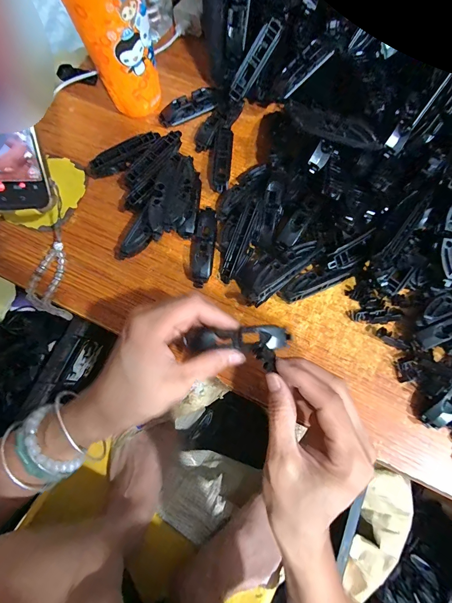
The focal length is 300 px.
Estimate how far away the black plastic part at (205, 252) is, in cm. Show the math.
Opposite edges: (207, 207), (197, 288)
Physical size ≈ 8.1 cm
Size in pixels = √((207 − 197)² + (288 − 207)²) = 82 px
Distance from the camera = focal length × physical size / size in pixels = 300 × 8.1 / 82 = 29.6 cm
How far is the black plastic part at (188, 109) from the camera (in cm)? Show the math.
Opposite edges: (159, 120), (217, 93)
Physical size ≈ 7.5 cm
Size in pixels = √((217 − 159)² + (120 − 93)²) = 64 px
Distance from the camera = focal length × physical size / size in pixels = 300 × 7.5 / 64 = 35.2 cm
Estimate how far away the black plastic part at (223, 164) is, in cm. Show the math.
Opposite edges: (224, 126), (218, 193)
Physical size ≈ 7.2 cm
Size in pixels = √((224 − 218)² + (193 − 126)²) = 67 px
Distance from the camera = focal length × physical size / size in pixels = 300 × 7.2 / 67 = 32.2 cm
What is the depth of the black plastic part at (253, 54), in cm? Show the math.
Opposite edges: (279, 19), (232, 100)
Physical size ≈ 9.9 cm
Size in pixels = √((279 − 232)² + (100 − 19)²) = 94 px
Distance from the camera = focal length × physical size / size in pixels = 300 × 9.9 / 94 = 31.6 cm
